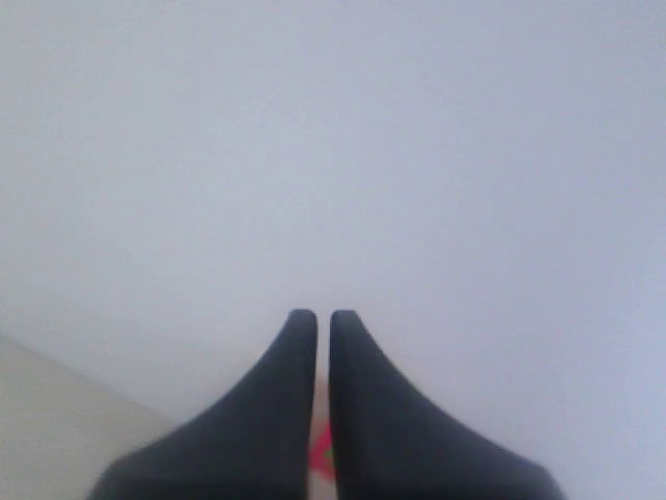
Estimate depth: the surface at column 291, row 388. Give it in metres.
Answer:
0.079 m
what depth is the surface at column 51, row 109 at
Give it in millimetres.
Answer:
502 mm
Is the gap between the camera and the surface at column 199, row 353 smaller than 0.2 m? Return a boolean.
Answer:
False
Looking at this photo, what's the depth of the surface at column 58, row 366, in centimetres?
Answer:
59.3 cm
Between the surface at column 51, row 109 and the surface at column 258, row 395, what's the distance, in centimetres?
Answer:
51.7 cm
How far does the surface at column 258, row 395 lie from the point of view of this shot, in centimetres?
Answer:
7.8 cm
